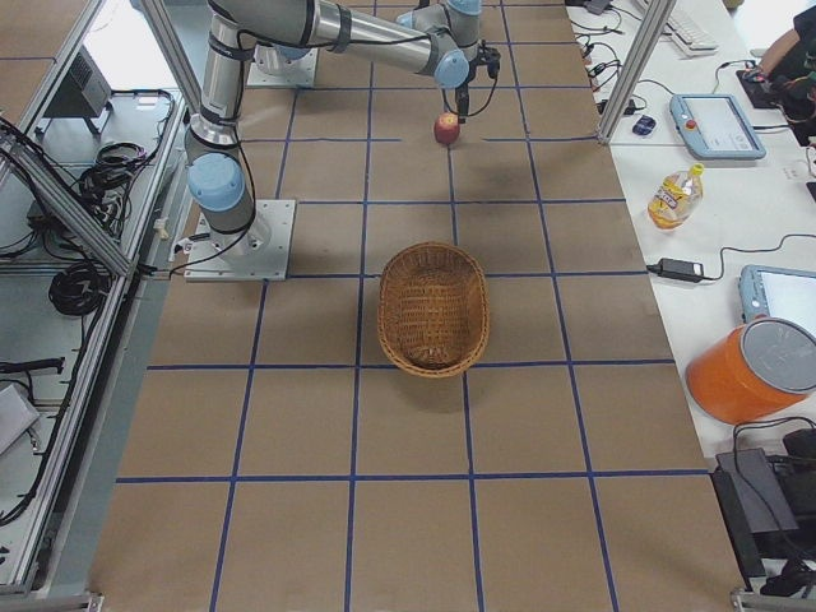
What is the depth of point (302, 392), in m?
1.033
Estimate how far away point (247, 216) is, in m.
1.114
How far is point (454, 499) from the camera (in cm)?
92.3
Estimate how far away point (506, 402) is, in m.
1.020
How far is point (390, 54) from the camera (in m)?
0.910
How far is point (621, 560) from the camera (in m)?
0.866
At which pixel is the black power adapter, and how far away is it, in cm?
(686, 270), 125.4 cm
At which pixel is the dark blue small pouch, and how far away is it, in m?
(643, 128), 1.517 m
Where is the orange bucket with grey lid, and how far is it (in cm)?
(751, 371), 91.9 cm
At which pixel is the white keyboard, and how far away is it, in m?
(692, 45), 1.709 m
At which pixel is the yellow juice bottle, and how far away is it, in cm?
(680, 193), 124.8 cm
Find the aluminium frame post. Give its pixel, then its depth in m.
(645, 46), 1.139 m
